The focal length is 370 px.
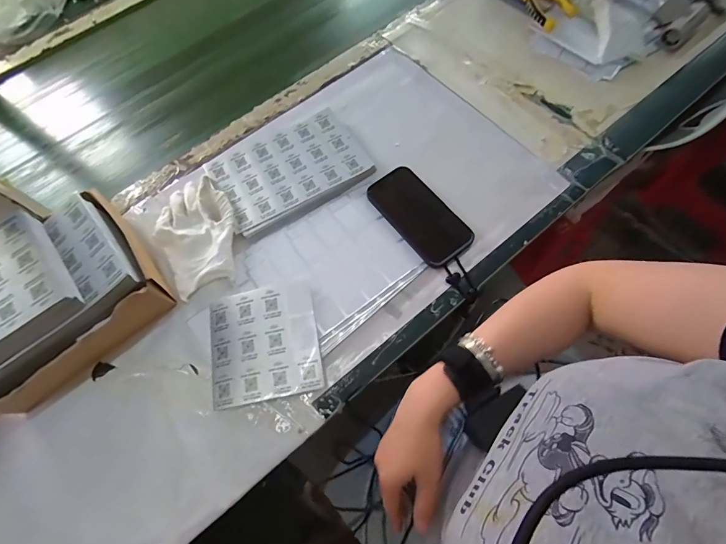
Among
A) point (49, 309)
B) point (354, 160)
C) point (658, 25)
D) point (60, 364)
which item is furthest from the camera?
point (658, 25)

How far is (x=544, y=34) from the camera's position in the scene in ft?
1.90

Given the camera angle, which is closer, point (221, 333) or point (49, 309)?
point (49, 309)

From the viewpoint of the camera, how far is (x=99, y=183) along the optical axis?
87.7cm

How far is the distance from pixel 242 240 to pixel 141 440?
0.26 m

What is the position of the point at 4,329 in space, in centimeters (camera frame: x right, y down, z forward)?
(-34.7, 5.6, 35.8)

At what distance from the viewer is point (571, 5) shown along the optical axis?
0.58m

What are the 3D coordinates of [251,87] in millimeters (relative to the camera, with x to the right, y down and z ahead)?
(-362, -598, 1195)

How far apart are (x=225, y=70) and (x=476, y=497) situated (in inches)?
51.18

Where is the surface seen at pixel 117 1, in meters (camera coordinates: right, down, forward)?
(-0.483, -0.532, 0.730)

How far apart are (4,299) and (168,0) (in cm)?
98.8

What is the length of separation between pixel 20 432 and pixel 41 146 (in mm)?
618

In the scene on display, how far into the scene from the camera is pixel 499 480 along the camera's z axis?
24.6 cm

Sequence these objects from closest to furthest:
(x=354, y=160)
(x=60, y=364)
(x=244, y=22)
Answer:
(x=60, y=364), (x=354, y=160), (x=244, y=22)

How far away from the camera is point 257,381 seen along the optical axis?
0.42 metres

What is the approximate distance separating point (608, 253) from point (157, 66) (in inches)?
60.40

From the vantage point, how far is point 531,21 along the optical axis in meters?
0.61

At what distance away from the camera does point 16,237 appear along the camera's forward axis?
0.40 m

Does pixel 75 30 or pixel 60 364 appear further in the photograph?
pixel 75 30

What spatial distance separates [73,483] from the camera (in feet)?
1.30

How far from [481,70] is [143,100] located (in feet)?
3.60

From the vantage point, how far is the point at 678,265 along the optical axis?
1.028 ft

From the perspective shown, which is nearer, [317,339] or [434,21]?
[317,339]
